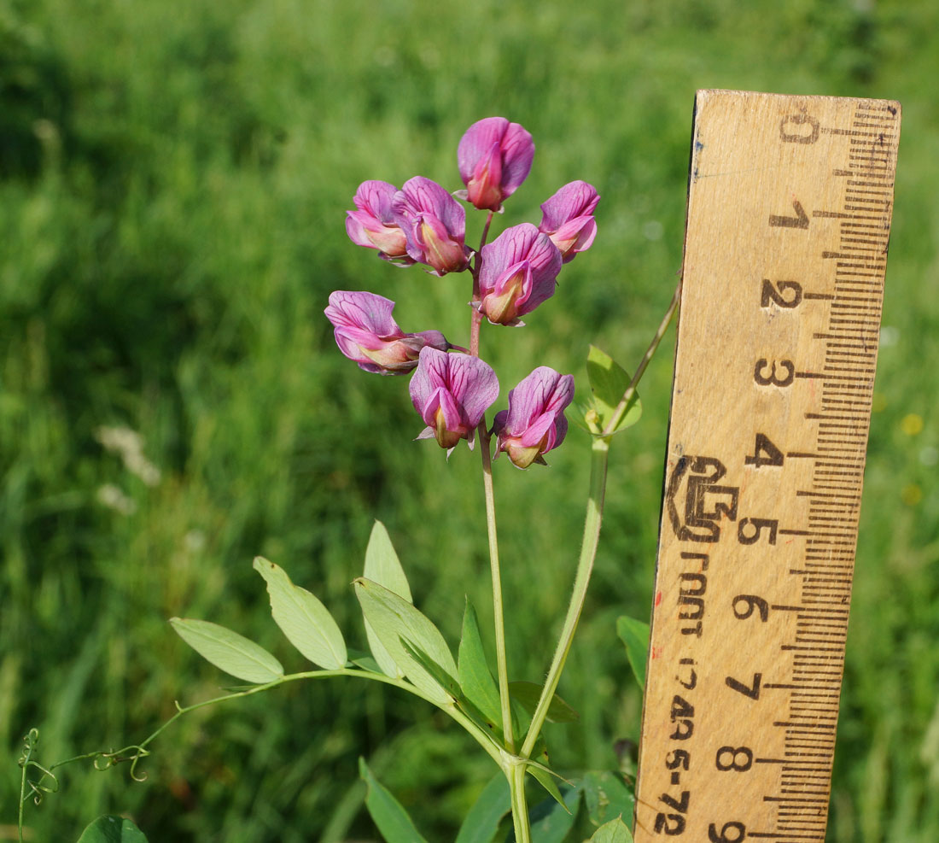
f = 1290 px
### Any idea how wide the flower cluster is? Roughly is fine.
Around 28 millimetres

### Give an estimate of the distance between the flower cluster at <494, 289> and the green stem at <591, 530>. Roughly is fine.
Around 33 millimetres

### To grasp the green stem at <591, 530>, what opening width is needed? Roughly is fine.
Around 2 millimetres

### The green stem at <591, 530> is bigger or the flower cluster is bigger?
The green stem

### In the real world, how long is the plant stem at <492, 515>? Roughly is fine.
Around 67 millimetres

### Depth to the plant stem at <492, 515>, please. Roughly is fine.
Around 158 millimetres

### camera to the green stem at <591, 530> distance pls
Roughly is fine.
Around 164 millimetres

